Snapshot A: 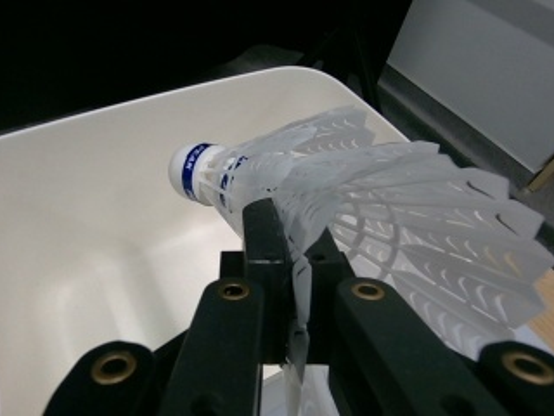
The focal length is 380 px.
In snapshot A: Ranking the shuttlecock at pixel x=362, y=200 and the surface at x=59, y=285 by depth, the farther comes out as the surface at x=59, y=285.
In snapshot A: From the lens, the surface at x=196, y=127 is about 0.271 m away.
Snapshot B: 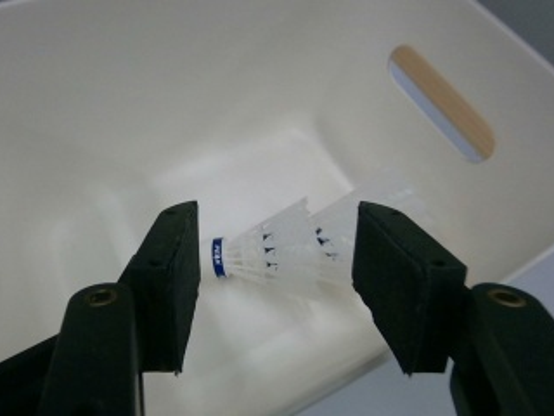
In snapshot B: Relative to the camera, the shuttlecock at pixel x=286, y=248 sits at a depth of 0.235 m.
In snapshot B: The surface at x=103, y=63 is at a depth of 0.187 m.
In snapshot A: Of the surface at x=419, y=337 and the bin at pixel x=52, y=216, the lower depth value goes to the surface at x=419, y=337.
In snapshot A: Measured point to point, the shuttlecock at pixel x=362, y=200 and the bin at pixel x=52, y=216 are 0.220 m apart.
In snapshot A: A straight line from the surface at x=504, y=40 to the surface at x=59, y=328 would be 1.433 m long.
